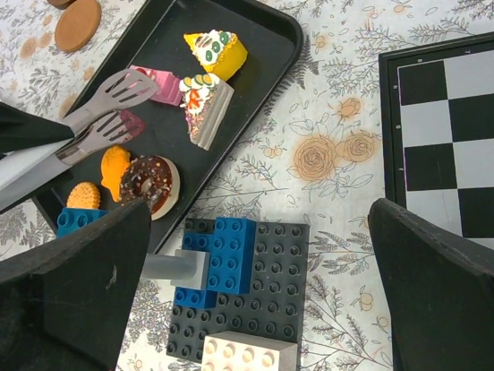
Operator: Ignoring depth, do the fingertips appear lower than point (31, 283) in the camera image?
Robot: No.
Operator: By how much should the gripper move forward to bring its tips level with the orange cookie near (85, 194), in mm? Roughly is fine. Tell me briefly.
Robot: 177 mm along the approach axis.
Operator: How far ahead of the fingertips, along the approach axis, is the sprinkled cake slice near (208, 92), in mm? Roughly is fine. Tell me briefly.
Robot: 219 mm along the approach axis.
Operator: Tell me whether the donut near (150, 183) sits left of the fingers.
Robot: yes
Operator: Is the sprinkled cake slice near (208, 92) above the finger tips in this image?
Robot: Yes.
